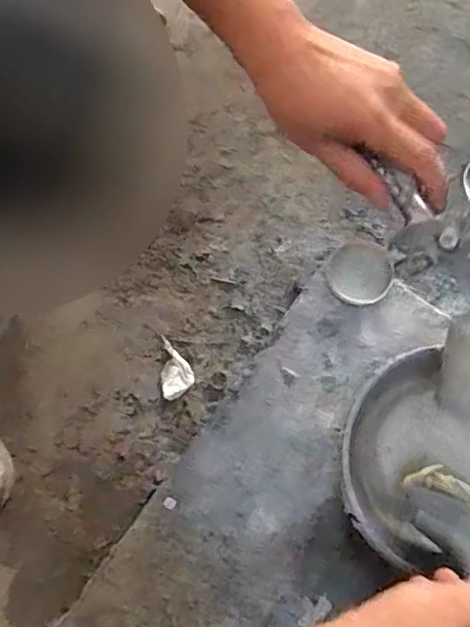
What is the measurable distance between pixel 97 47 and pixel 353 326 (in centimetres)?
43.7

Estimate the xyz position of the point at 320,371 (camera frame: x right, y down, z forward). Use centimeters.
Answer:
(7.7, 5.1, 51.8)

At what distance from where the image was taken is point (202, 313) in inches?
24.06

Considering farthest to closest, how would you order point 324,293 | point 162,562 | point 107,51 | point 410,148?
point 107,51, point 324,293, point 162,562, point 410,148

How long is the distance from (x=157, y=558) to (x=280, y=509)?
0.109 meters

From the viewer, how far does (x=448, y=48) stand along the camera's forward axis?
0.656 m

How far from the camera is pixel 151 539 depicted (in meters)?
0.491

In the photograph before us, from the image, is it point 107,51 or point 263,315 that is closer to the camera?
point 263,315

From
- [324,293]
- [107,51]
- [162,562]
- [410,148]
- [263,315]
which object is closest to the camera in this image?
[410,148]

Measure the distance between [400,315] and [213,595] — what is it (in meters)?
0.288

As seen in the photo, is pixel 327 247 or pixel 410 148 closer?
pixel 410 148

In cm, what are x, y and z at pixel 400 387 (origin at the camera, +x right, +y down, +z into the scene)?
(14.1, 6.3, 49.0)

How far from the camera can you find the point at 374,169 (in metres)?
0.376

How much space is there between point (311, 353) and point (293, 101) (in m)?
0.240

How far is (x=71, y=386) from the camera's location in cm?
58.7

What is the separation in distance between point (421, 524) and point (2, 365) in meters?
0.414

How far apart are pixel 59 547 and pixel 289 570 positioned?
219 mm

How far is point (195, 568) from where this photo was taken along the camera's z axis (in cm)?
48.5

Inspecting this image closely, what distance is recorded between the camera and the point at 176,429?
57.8cm

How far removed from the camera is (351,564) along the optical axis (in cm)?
47.6

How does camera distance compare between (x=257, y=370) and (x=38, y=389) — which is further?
(x=38, y=389)

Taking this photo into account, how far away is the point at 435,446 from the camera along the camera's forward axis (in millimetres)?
484

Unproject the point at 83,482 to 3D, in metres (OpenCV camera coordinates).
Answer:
(-0.144, 0.161, 0.566)
